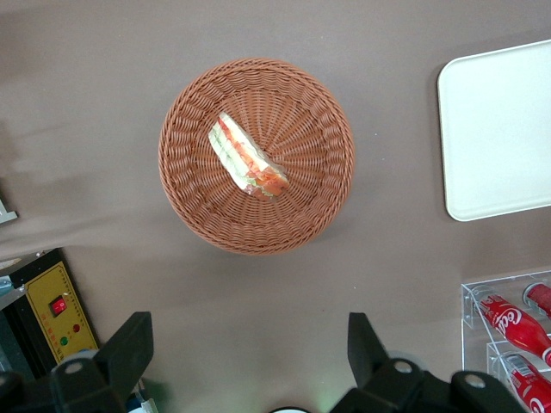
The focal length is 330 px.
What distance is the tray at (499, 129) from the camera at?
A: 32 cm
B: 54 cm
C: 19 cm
B: 54 cm
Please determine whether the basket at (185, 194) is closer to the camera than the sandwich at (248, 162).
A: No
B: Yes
A: No
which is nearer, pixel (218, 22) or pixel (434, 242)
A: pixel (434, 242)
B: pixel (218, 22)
B: pixel (218, 22)
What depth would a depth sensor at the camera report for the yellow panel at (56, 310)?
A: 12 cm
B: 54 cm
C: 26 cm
B: 54 cm
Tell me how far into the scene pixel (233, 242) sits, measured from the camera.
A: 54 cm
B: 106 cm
A: 54 cm
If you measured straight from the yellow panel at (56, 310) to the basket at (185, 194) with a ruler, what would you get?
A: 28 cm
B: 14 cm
A: 28 cm
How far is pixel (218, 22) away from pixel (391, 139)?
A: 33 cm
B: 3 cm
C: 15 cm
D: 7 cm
A: 33 cm
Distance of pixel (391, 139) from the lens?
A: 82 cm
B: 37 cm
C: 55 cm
C: 55 cm
